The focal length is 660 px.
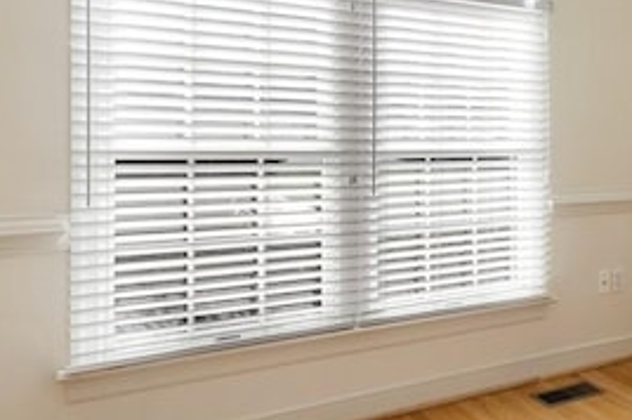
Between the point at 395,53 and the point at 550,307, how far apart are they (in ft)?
4.99

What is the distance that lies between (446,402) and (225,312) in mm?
1120

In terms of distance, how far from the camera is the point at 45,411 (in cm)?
255

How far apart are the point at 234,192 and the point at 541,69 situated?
1.60 metres

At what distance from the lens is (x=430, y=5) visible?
285cm

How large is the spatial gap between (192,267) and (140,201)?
0.31 m

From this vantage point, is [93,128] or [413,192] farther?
[413,192]

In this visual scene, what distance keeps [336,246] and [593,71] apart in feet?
5.36

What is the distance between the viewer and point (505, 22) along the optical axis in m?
2.99

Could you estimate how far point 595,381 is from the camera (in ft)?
10.6

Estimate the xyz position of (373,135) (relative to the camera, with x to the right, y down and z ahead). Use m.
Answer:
(0.26, -0.32, 2.82)

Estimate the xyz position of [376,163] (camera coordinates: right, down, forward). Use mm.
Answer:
(269, -202, 2840)

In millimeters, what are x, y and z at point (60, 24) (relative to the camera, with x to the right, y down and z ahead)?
(-841, -640, 2398)

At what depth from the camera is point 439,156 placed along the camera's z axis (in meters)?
2.97

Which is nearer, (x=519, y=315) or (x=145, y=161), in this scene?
(x=145, y=161)

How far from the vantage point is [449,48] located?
2909 millimetres

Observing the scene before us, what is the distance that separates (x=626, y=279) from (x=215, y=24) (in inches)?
98.0

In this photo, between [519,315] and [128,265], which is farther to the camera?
[519,315]

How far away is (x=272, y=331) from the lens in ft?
9.11

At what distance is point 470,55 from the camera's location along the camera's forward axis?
2949mm

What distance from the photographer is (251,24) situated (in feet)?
8.50
